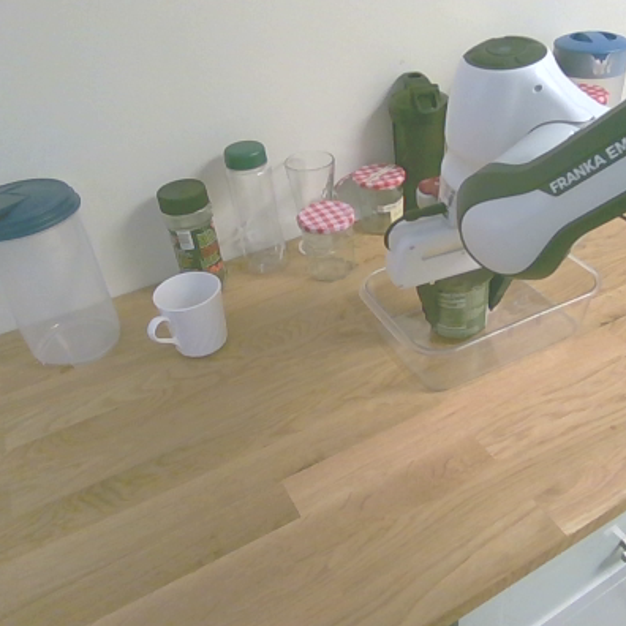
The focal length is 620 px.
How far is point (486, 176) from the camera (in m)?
0.473
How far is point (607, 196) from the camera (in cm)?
41.1
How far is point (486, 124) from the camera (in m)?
0.531
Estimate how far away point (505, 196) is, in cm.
45.7
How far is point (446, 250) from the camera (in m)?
0.663
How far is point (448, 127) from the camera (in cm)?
57.0
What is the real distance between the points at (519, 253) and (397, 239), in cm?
19.2
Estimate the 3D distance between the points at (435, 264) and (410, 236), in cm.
5.4
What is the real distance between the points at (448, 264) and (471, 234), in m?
0.188
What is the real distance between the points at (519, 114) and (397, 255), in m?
0.191
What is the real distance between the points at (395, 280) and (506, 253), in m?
0.208
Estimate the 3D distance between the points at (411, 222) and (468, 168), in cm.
8.4
